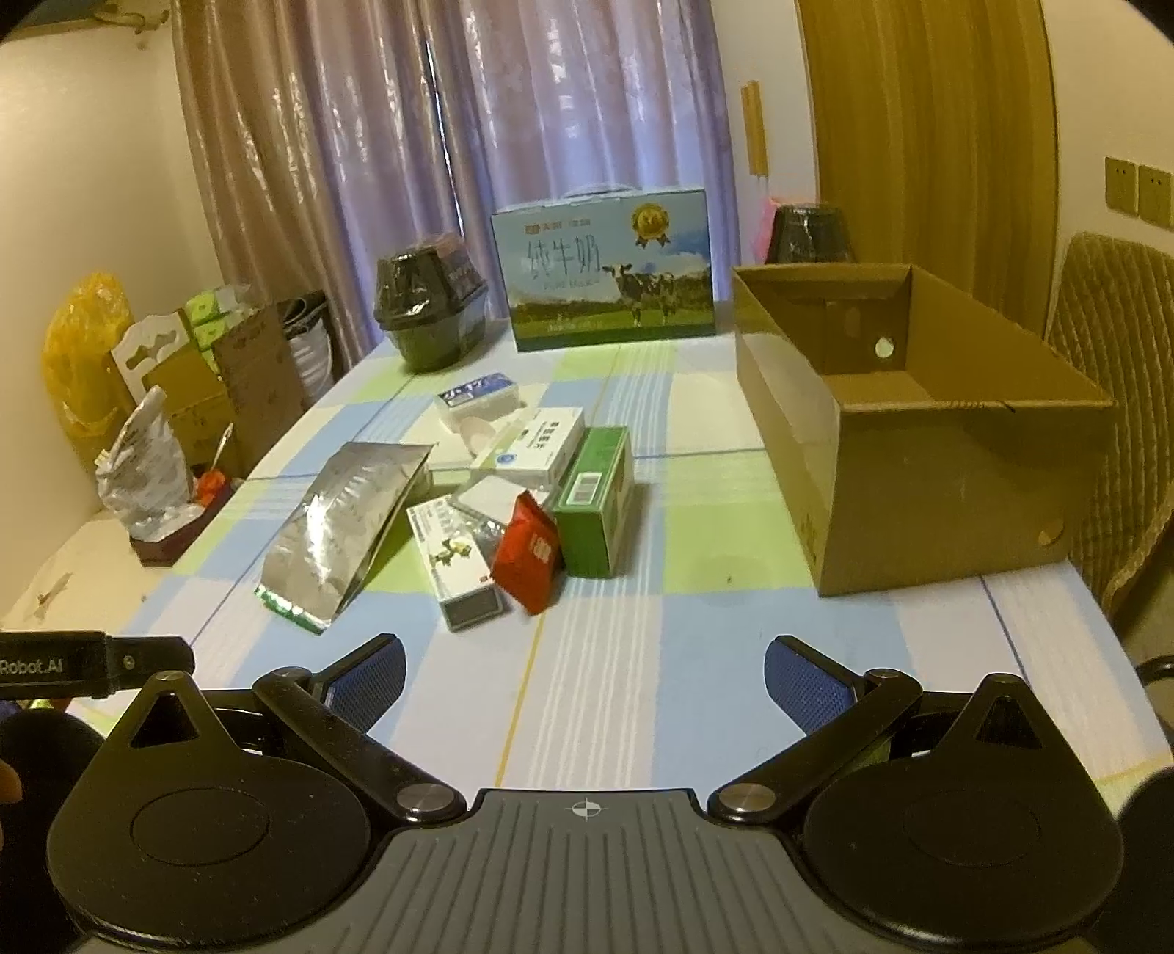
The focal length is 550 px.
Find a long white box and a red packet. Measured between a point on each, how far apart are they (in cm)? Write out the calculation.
Long white box: at (456, 569), depth: about 35.7 cm
Red packet: at (530, 562), depth: about 34.7 cm
Gap in the image plane: about 5.1 cm
Depth gap = 35.7 - 34.7 = 1.0 cm
Total distance = sqrt(gap in the image plane^2 + depth gap^2) = sqrt(5.1^2 + 1.0^2) = 5.2 cm
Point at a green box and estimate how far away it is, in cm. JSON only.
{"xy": [596, 489], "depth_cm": 35.9}
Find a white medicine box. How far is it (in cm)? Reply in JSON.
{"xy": [533, 445], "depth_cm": 47.5}
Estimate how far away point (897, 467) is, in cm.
26.3
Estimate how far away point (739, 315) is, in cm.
50.2
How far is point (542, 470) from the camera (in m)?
0.439
